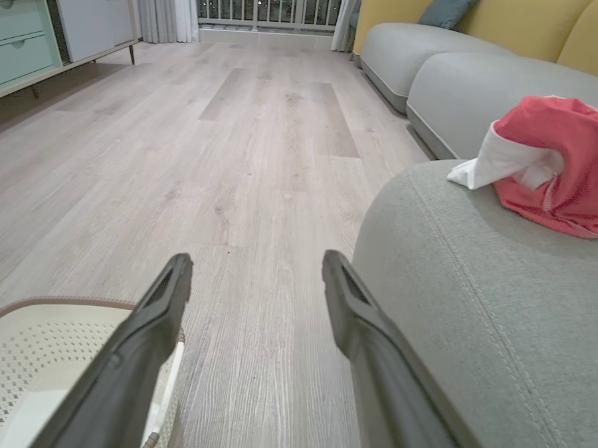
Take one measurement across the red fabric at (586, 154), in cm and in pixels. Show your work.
Physical size ≈ 12.2 cm
Endpoints: (586, 105), (586, 237)
Apparent size = 237 − 105 = 132 px
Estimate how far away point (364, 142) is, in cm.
146.3
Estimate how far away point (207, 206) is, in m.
1.010
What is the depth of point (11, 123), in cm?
153.6
